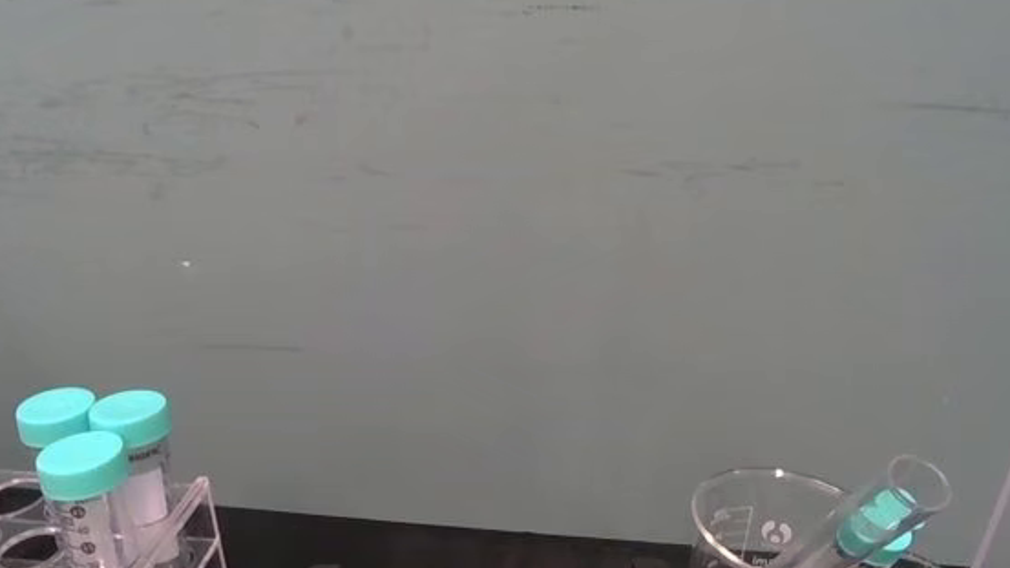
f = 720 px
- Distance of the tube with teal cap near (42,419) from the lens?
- approximately 12.4 inches
